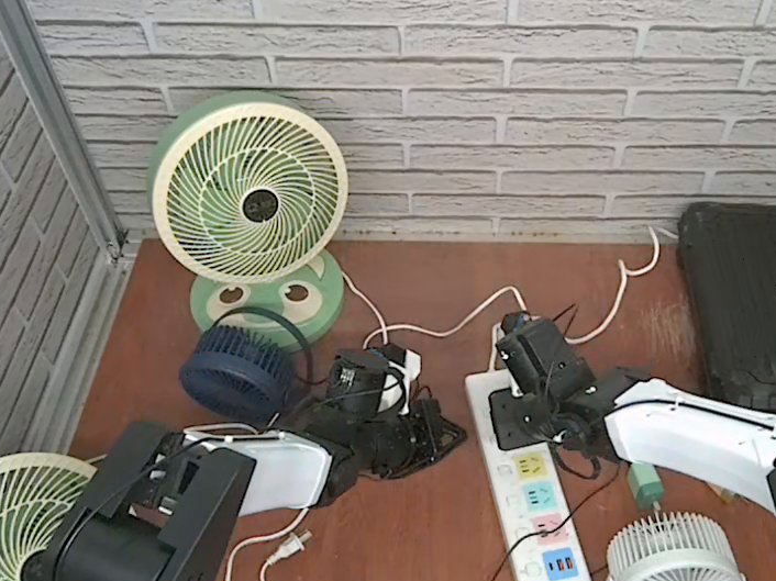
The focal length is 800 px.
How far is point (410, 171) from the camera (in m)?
1.17
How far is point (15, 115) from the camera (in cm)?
100.8
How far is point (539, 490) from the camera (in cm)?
93.4
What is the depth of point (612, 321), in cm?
111.3
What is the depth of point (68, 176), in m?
1.13
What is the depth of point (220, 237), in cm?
94.7
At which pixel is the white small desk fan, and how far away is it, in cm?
(671, 573), 77.1 cm
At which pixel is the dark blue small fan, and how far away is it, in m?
(246, 356), 1.042 m
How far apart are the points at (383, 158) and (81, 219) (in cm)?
46.0
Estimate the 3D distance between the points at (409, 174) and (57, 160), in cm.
49.0
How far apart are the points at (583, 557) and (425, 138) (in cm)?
60.1
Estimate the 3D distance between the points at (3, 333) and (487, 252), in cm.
66.6
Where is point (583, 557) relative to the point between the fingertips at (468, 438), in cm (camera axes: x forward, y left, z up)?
-6.6, -12.5, -12.2
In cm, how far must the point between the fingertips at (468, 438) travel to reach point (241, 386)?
27.6
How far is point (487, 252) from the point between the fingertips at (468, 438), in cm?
37.1
